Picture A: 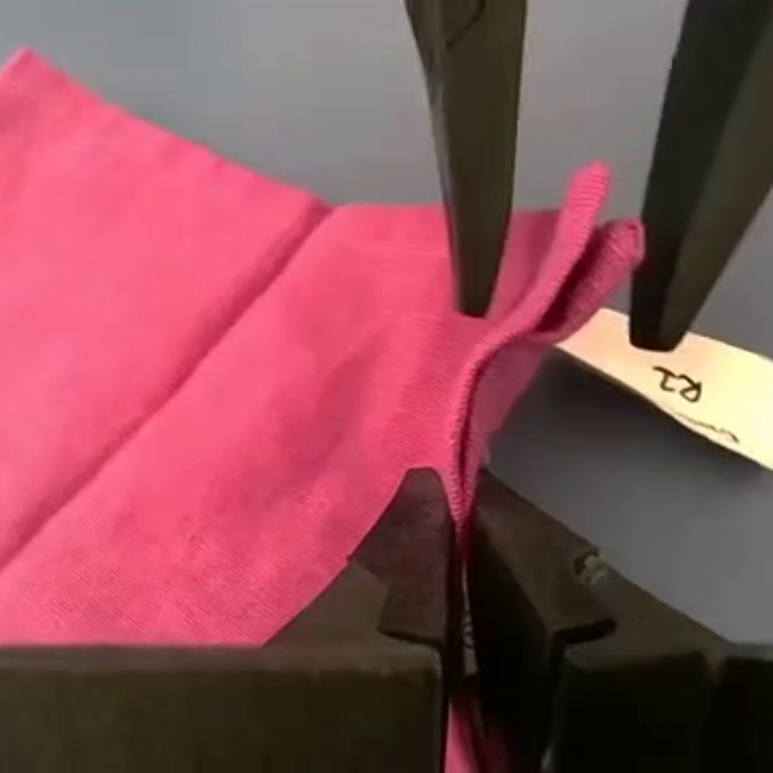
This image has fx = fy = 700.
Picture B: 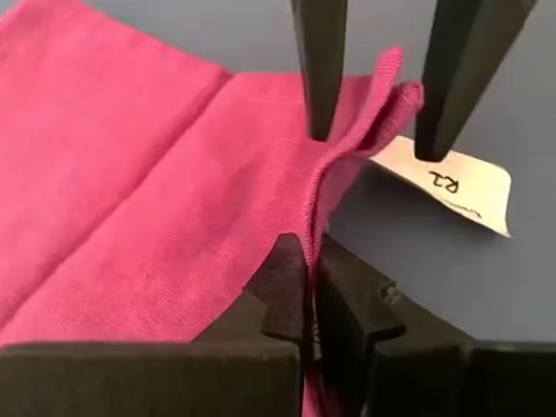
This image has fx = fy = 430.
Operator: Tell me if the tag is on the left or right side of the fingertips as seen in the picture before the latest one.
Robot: right
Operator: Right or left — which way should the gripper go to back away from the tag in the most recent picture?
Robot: left
